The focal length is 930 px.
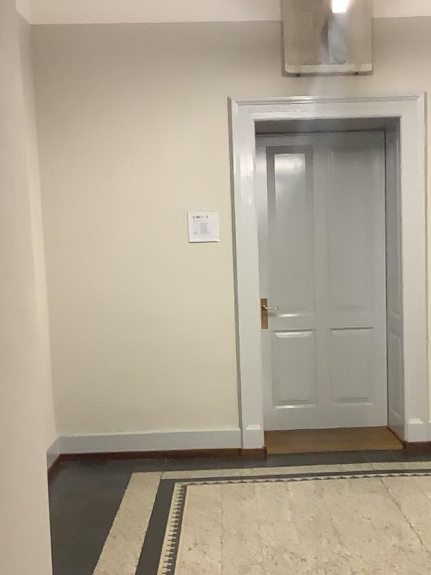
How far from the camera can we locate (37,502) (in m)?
2.86

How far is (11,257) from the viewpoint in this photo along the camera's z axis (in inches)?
111

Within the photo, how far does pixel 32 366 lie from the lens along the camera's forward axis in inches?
115

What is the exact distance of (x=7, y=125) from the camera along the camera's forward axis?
283cm

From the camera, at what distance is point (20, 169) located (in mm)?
2970

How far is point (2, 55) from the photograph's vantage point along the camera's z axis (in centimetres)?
282
